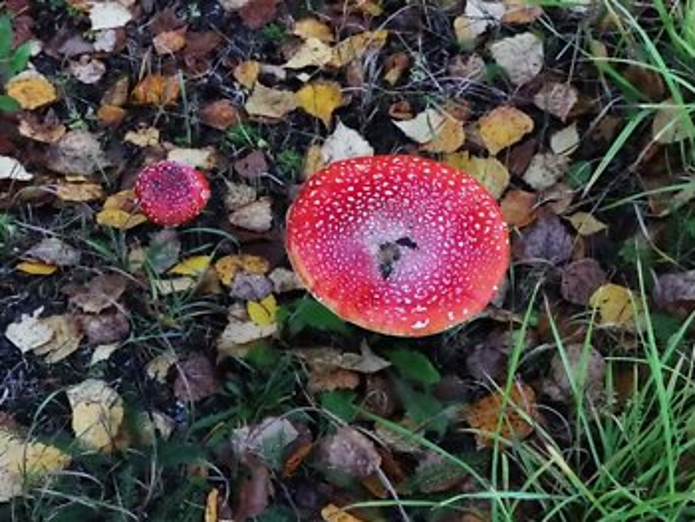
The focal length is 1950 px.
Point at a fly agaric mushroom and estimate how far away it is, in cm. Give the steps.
Position in the image: (398, 243)
Edges: (288, 221), (507, 264)
Size in the image = sqrt((507 - 288)^2 + (264 - 221)^2) = 223 px
Actual size ≈ 14.4 cm
Depth = focal length * actual size / size in the image = 1950 * 14.4 / 223 = 125.9 cm
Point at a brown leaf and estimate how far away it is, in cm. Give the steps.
Position in the image: (96, 292)
Edges: (70, 300), (128, 282)
Size in the image = sqrt((128 - 70)^2 + (300 - 282)^2) = 61 px
Actual size ≈ 4.0 cm
Depth = focal length * actual size / size in the image = 1950 * 4.0 / 61 = 127.9 cm
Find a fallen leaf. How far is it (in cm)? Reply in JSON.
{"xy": [14, 465], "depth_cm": 126.7}
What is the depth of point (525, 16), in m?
1.282
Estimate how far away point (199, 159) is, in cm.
128.9
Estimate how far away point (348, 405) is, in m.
1.260
